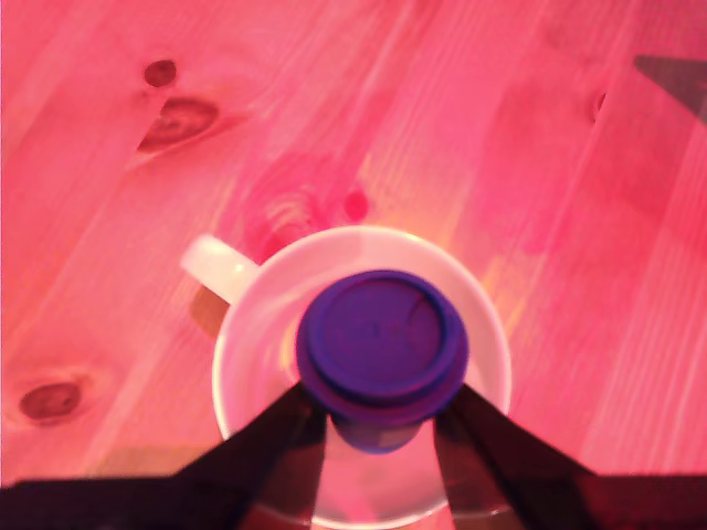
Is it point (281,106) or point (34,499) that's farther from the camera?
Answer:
Point (281,106)
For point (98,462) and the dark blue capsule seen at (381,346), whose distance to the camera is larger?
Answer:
Point (98,462)
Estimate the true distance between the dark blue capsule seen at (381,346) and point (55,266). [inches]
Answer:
Roughly 7.1 in
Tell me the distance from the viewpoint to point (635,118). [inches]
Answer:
Roughly 9.7 in
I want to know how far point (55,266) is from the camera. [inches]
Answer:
Roughly 8.3 in
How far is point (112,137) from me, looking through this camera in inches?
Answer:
Roughly 8.8 in
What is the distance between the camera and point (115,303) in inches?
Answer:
Roughly 8.3 in
